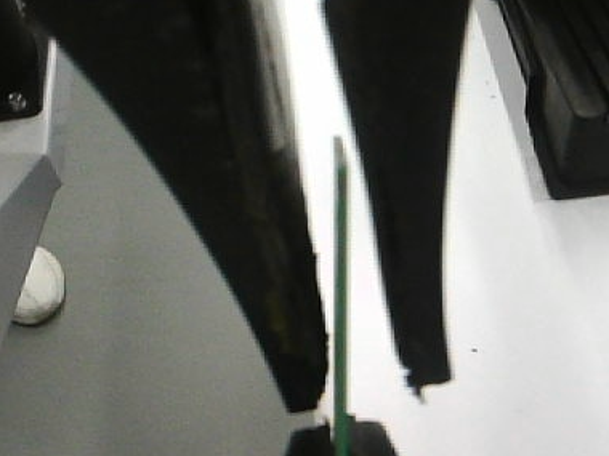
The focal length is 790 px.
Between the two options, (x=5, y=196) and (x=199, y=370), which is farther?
(x=199, y=370)

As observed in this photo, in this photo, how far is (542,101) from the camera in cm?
34.8

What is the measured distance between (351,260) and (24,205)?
169 mm

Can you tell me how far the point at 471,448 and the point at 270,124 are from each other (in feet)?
0.647

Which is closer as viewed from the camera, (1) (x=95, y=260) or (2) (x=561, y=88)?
(2) (x=561, y=88)

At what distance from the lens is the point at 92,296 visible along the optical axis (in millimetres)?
1233

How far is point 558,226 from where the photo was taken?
1.058 feet

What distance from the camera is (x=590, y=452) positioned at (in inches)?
10.36

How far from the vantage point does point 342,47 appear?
9.9cm

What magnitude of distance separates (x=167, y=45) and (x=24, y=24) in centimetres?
32.4

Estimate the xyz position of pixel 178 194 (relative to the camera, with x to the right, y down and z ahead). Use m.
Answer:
(-0.017, -0.005, 0.108)

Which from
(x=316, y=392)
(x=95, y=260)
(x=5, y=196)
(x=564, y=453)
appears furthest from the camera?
(x=95, y=260)

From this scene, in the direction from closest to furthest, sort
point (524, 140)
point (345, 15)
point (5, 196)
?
point (345, 15) → point (524, 140) → point (5, 196)

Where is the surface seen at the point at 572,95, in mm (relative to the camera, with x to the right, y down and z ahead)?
(108, -53, 318)

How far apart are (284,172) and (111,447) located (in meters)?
1.053

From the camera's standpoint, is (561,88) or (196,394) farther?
(196,394)

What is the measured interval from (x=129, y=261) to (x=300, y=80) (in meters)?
0.927

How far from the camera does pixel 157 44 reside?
9.9cm

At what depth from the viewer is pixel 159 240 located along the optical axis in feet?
4.199

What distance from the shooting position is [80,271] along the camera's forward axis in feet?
4.154

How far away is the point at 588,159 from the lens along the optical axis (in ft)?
1.053

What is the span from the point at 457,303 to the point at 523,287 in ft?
0.088

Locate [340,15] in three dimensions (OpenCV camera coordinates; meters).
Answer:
(0.004, -0.026, 0.097)
